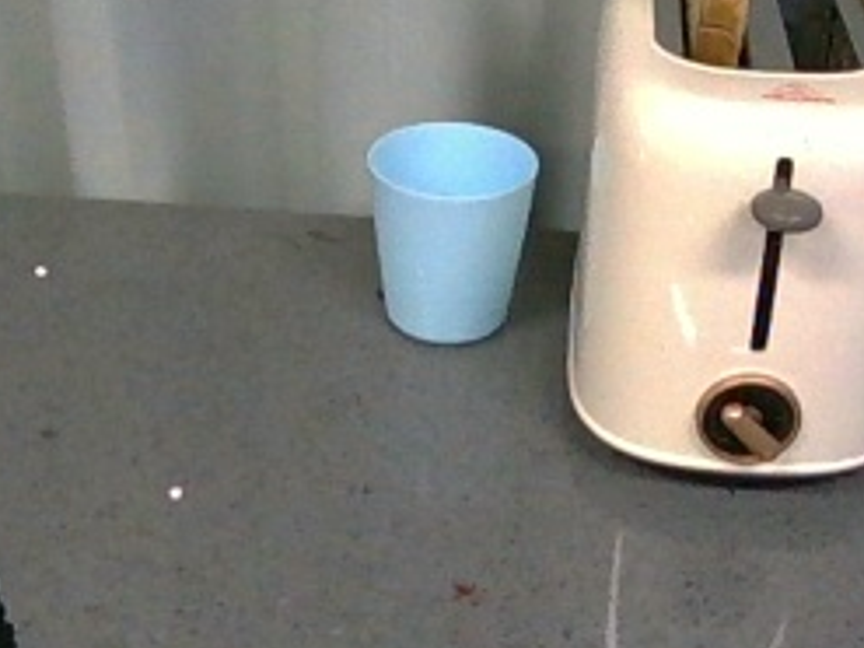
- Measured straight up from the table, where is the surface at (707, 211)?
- 0.127 m
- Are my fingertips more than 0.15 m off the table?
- yes
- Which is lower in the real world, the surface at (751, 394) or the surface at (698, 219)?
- the surface at (751, 394)
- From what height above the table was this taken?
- 0.348 m
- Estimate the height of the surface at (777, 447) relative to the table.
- 0.035 m
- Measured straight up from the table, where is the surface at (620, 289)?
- 0.085 m
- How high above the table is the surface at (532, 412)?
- 0.000 m
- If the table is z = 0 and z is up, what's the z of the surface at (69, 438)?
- 0.000 m
